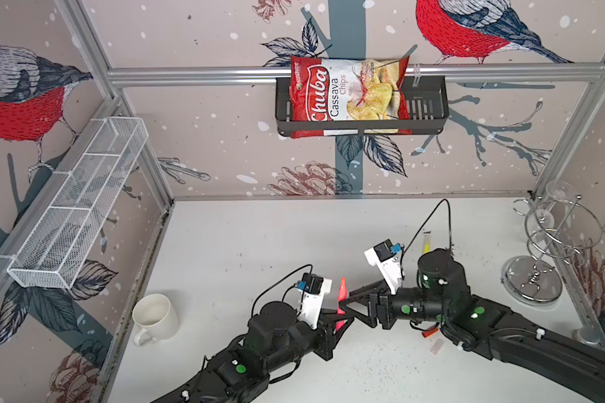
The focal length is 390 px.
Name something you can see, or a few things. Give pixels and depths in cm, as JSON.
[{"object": "white wire mesh shelf", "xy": [56, 248], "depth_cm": 71.7}, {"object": "chrome spiral glass holder", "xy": [564, 229], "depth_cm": 114.1}, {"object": "white ceramic mug", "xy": [156, 317], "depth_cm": 88.6}, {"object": "red cassava chips bag", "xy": [322, 88], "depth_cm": 89.1}, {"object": "aluminium frame crossbar", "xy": [116, 74], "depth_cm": 93.7}]
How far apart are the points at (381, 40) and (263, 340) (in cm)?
73.8
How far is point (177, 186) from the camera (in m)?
1.24
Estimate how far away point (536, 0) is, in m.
0.86
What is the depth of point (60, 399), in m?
0.80
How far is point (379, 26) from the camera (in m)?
0.90
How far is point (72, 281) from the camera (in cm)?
67.7
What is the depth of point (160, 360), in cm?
91.6
